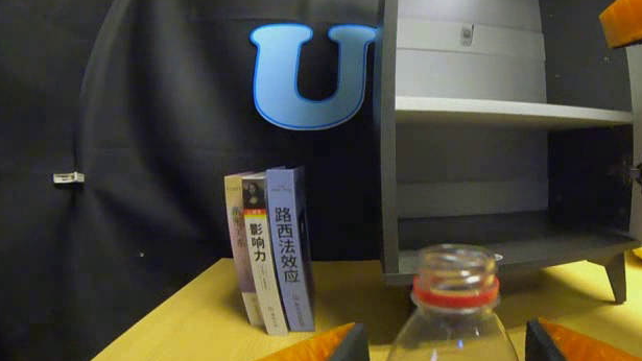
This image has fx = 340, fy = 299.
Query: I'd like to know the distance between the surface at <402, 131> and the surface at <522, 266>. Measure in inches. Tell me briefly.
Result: Somewhere around 14.1 inches.
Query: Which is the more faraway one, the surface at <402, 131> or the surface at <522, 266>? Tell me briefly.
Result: The surface at <402, 131> lies farther out.
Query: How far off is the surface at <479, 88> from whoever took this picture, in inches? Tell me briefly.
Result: Its depth is about 23.4 inches.
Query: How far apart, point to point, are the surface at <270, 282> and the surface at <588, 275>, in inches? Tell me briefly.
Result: roughly 22.7 inches
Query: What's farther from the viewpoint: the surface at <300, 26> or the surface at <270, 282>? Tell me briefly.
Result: The surface at <300, 26>, it's more distant.
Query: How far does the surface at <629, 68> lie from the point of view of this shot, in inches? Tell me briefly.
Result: I'd estimate 11.5 inches.
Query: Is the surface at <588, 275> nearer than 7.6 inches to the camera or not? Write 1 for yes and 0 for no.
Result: 0
